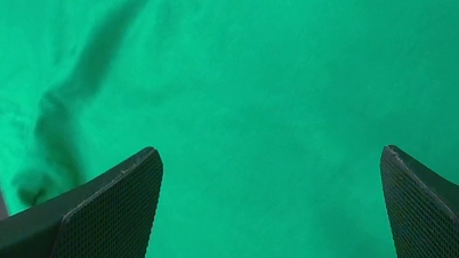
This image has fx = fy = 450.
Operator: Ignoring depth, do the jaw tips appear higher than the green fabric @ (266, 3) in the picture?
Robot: No.
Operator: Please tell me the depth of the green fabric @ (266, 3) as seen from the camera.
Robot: 261 mm.
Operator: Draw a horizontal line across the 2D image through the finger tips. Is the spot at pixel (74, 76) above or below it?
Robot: Above.
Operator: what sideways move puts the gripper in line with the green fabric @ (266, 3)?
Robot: 4 mm left.
